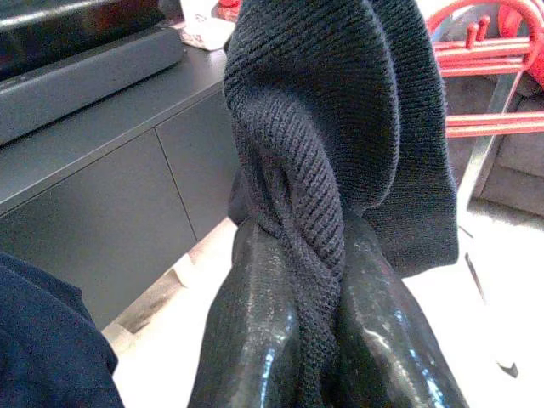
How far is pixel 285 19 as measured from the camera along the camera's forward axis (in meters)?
0.063

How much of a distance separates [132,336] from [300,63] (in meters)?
0.969

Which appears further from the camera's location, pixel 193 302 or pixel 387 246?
pixel 193 302

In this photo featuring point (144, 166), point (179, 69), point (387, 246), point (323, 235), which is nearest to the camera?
point (323, 235)

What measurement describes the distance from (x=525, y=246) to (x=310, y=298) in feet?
3.948

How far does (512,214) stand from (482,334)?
1.569 ft

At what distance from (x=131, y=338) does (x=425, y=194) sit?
37.11 inches

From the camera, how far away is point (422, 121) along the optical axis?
0.280 ft

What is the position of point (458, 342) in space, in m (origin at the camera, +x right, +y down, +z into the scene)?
(0.436, 0.335, 0.813)

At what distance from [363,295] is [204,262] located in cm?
102.1

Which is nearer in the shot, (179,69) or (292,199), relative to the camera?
(292,199)

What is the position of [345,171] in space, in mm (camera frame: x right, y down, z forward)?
(18, -8, 87)

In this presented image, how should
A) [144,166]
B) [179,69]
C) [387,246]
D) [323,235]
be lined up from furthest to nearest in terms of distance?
1. [179,69]
2. [144,166]
3. [387,246]
4. [323,235]

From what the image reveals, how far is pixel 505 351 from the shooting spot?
2.571ft

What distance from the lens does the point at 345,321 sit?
0.189 feet

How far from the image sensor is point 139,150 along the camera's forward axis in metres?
0.606

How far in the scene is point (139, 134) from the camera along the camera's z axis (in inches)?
23.53

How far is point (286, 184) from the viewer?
0.068 m

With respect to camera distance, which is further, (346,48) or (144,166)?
(144,166)

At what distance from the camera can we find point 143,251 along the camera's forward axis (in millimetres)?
691

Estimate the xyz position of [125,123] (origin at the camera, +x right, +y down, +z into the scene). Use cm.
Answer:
(-26.8, -14.1, 60.7)

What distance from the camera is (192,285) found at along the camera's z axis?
0.980 meters
